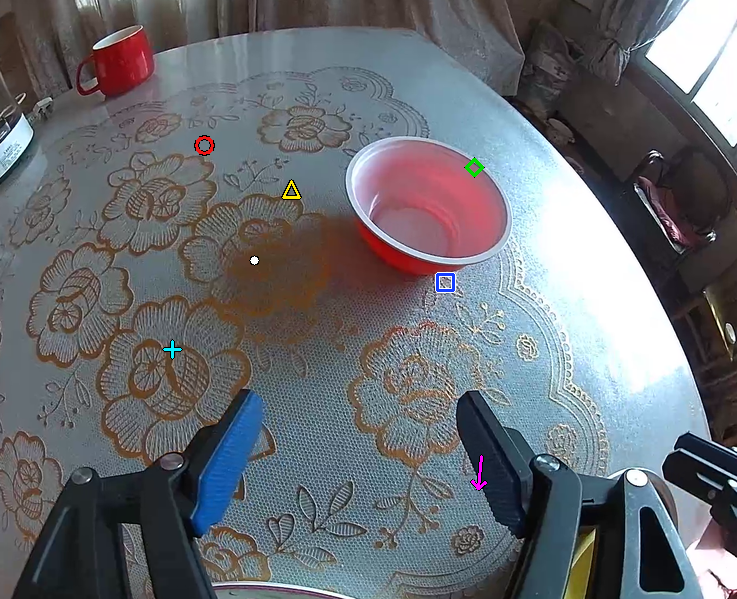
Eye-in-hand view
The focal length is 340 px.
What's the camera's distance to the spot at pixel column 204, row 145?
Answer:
268 mm.
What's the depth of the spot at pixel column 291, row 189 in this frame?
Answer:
258 mm.
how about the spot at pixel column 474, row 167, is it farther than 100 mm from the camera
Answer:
Yes.
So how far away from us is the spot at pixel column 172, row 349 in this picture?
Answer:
185 mm.
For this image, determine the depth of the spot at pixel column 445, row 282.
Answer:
243 mm.
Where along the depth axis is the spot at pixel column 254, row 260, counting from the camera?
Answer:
223 mm.
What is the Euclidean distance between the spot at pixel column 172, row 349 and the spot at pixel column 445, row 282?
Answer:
195 mm.
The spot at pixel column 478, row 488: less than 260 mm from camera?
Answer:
Yes.
